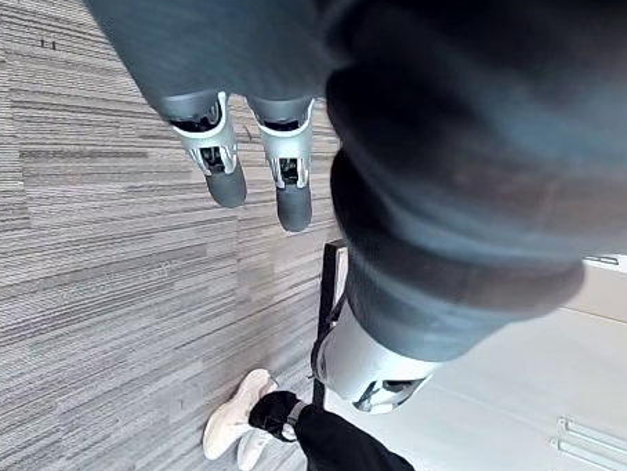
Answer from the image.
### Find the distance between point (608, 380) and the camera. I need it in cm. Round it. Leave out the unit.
105

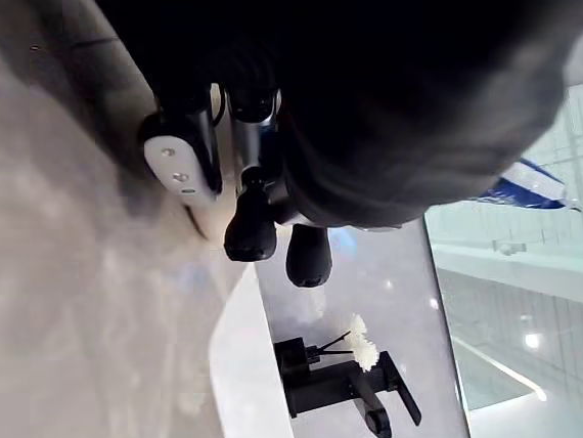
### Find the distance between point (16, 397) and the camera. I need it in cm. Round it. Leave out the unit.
7

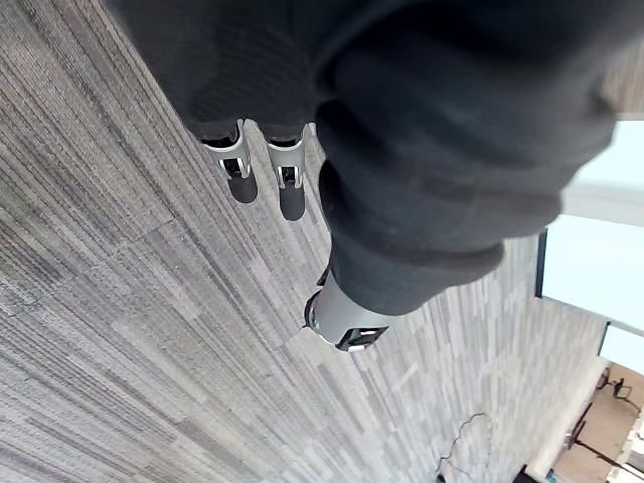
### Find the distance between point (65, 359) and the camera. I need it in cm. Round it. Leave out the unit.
55

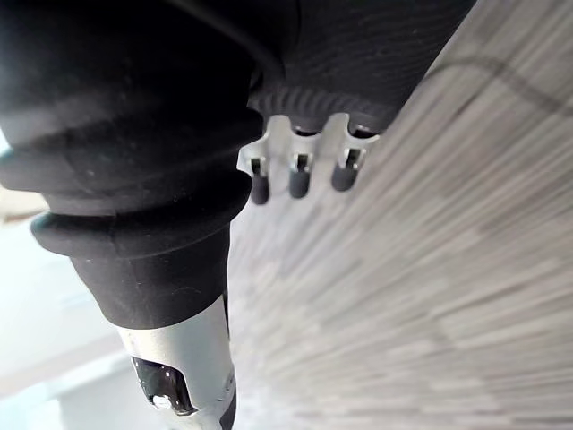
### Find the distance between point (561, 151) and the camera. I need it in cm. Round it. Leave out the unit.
40

